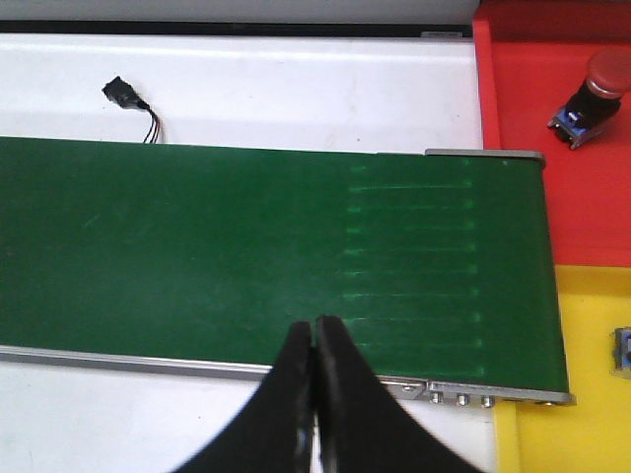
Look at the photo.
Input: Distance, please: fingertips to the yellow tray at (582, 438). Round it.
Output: around 27 centimetres
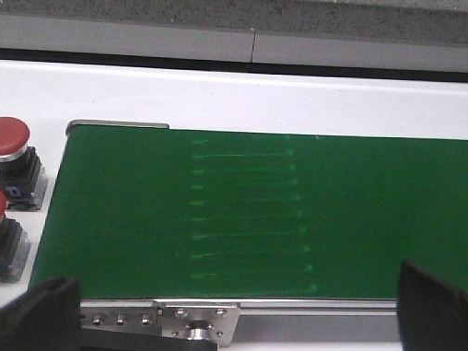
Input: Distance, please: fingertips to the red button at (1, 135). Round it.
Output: around 30 centimetres
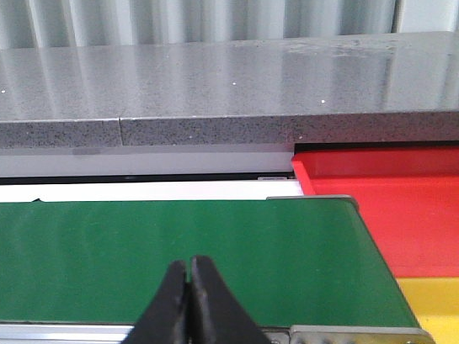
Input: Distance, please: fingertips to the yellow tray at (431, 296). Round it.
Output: around 28 centimetres
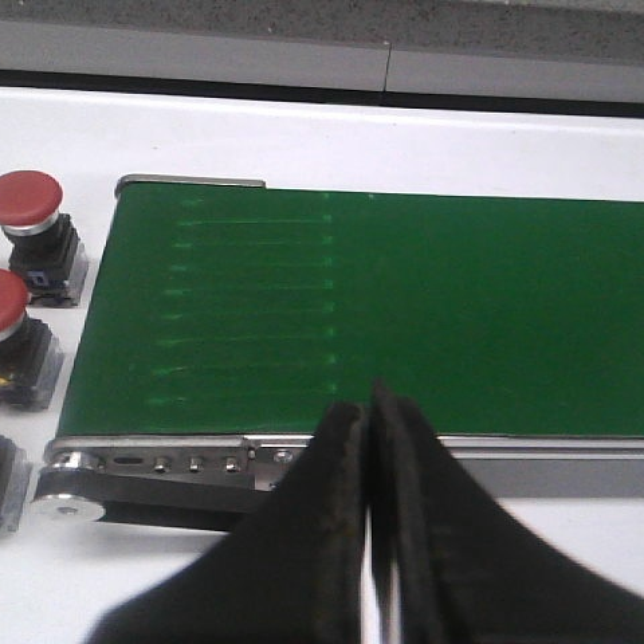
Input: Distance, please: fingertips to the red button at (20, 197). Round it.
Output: around 30 centimetres
